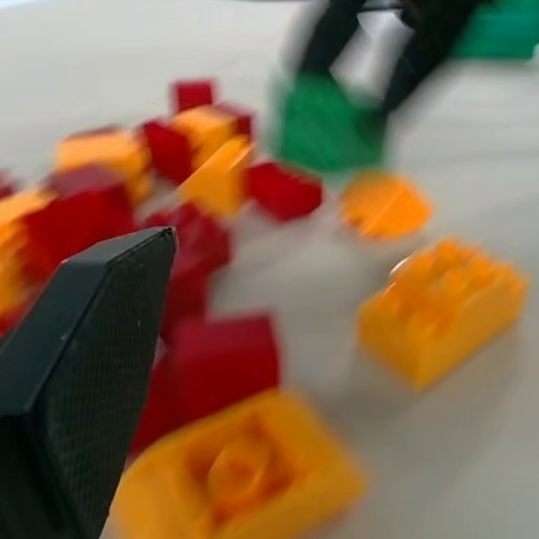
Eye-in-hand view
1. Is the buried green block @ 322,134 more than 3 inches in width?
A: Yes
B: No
B
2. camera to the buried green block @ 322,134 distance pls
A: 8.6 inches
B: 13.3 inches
A
